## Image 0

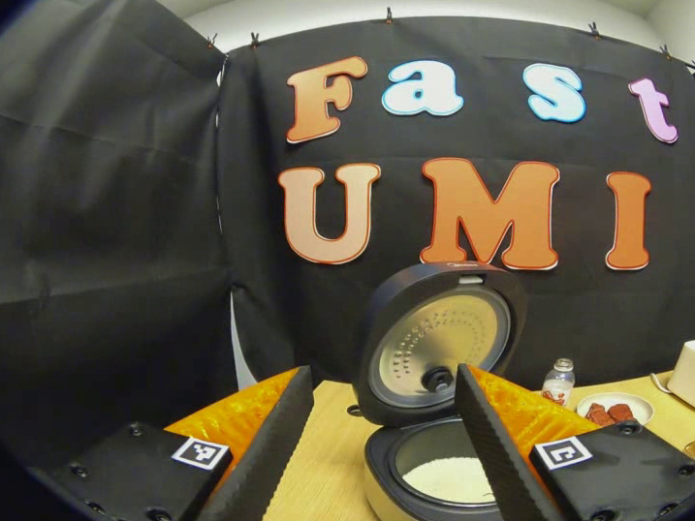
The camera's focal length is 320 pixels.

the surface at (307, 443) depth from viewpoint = 54.4 centimetres.
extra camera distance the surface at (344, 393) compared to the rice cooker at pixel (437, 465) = 44.8 centimetres.
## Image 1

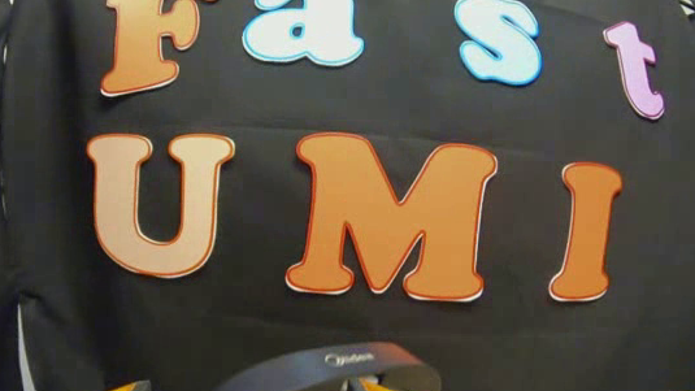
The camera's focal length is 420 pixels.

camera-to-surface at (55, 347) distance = 75.8 centimetres.
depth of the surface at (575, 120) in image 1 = 75.6 centimetres.
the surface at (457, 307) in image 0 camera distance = 32.6 centimetres.
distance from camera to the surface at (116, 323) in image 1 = 76.2 centimetres.
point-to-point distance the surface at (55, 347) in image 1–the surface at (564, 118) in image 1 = 128.7 centimetres.
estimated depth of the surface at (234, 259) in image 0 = 104.2 centimetres.
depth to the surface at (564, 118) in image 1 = 75.4 centimetres.
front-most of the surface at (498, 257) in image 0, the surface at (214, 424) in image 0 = The surface at (214, 424) in image 0.
